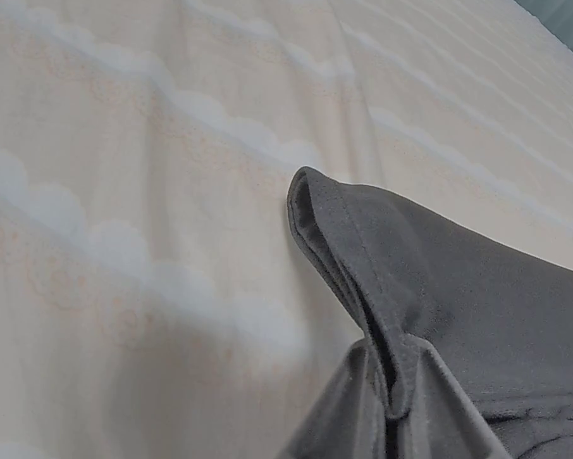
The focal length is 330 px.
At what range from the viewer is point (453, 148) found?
0.679 ft

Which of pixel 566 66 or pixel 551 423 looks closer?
pixel 551 423

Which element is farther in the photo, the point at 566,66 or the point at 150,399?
the point at 566,66

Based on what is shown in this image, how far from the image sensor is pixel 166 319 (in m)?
0.11

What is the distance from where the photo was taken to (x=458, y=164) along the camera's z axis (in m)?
0.20

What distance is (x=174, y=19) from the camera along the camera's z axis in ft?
0.55

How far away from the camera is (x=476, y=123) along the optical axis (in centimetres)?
23.4

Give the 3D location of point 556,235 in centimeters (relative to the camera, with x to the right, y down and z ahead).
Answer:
(21.1, 1.3, 20.4)

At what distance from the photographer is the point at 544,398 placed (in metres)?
0.13

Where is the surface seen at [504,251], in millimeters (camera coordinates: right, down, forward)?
(126, 17, 166)

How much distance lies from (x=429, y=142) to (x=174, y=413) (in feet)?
0.66

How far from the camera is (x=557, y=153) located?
27.2cm

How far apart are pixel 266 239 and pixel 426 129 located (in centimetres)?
14.6

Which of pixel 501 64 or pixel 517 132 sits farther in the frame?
pixel 501 64

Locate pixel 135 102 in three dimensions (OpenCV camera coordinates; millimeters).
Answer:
(-69, -53, 139)

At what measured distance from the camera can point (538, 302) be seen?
0.16 m

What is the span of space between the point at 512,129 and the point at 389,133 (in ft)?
0.56

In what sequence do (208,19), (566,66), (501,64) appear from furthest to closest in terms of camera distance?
(566,66) → (501,64) → (208,19)

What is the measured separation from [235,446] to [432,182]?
16.6 centimetres

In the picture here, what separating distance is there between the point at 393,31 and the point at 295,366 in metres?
0.28

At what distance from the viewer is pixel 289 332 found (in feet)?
0.39

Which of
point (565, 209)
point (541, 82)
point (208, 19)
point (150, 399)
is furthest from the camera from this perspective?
point (541, 82)

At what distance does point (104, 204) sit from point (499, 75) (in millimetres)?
416
